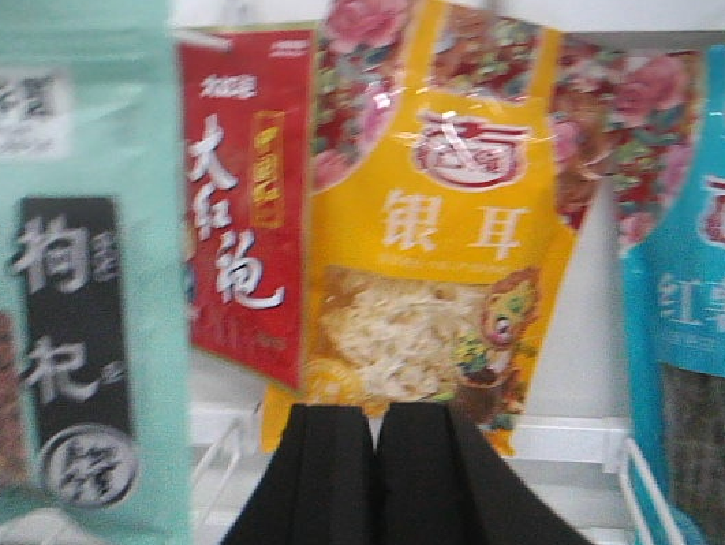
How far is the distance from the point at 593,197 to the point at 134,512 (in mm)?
323

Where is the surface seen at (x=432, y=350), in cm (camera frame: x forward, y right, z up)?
(42.4, 4.4, -4.9)

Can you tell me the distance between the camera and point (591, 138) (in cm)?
41.4

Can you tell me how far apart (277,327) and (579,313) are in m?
0.217

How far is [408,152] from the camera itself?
38.5 cm

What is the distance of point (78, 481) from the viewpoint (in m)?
0.226

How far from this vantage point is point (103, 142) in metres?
0.199

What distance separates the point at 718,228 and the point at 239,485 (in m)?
0.409

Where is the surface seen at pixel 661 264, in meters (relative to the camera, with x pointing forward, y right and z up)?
(0.421, 0.187, 0.005)

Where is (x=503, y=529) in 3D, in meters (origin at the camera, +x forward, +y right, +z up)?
(0.077, 0.016, -0.029)

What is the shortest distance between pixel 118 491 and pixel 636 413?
1.177 ft

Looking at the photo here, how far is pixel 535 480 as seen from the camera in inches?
20.74

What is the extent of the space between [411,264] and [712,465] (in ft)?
0.739

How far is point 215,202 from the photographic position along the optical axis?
16.82 inches

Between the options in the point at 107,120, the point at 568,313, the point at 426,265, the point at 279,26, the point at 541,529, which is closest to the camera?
the point at 541,529

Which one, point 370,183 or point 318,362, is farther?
point 318,362

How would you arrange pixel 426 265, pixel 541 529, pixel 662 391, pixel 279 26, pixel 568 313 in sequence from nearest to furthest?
pixel 541 529, pixel 279 26, pixel 426 265, pixel 662 391, pixel 568 313

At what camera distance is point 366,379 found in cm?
42.2

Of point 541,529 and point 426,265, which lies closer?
point 541,529

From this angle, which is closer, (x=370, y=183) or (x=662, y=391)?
(x=370, y=183)

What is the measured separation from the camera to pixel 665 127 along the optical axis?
413 mm

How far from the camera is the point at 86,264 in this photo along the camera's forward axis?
0.207m

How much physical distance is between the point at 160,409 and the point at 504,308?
261 millimetres
